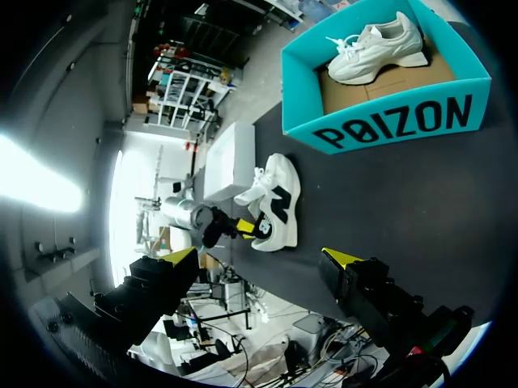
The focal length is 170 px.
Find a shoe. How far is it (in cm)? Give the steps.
Location: (272, 197)
Opposite edges: (235, 202), (295, 202)
Size in pixels = 295 - 235 = 60 px
Actual size ≈ 16.5 cm
Depth = focal length × actual size / size in pixels = 170 × 16.5 / 60 = 46.8 cm
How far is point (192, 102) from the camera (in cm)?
352.7
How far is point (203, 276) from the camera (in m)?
2.338
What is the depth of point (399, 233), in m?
0.243
